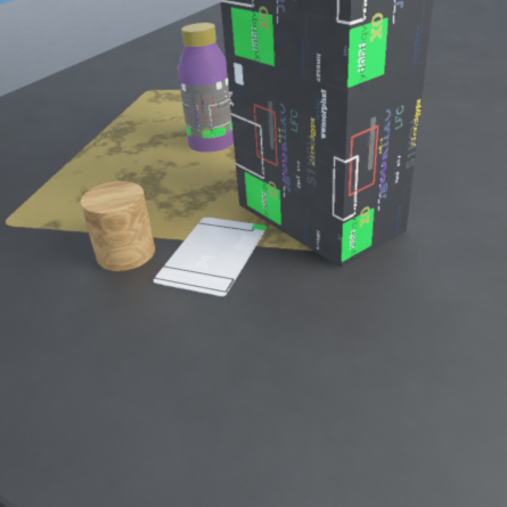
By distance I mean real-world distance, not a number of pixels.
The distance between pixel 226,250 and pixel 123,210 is 80 millimeters.
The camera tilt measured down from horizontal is 36 deg.
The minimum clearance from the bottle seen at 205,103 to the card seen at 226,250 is 123 millimeters.
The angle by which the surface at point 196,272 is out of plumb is 90 deg.
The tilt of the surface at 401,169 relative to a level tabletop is 90 deg.
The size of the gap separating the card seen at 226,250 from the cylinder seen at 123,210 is 15 millimeters.
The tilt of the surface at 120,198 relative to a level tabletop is 0 deg.
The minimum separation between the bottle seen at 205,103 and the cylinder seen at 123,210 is 151 millimeters.
